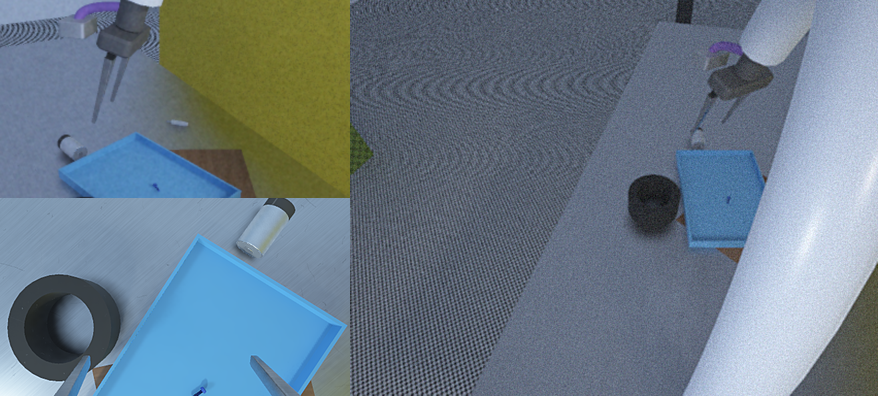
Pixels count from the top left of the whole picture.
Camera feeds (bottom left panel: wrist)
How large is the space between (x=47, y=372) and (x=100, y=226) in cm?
18.2

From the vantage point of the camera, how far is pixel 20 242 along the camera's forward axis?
0.288m

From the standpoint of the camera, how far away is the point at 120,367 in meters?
0.285

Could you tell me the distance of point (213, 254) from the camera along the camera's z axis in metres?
0.292

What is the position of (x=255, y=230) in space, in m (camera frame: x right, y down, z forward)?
(0.085, -0.071, 0.266)

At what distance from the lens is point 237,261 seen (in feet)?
0.915

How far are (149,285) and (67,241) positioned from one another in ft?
0.390

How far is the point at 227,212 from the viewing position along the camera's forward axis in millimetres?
297

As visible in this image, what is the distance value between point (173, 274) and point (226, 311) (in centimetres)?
7.9

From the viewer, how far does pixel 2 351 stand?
0.284m

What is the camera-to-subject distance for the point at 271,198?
273mm

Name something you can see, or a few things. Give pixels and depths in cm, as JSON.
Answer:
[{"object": "bolt", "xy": [198, 393], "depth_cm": 28.2}, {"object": "tray", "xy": [211, 356], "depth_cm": 28.9}, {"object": "battery", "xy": [265, 226], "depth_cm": 26.4}]

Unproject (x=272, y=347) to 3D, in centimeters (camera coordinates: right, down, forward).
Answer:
(11.2, 5.9, 29.1)

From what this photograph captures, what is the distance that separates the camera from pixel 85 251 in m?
0.291
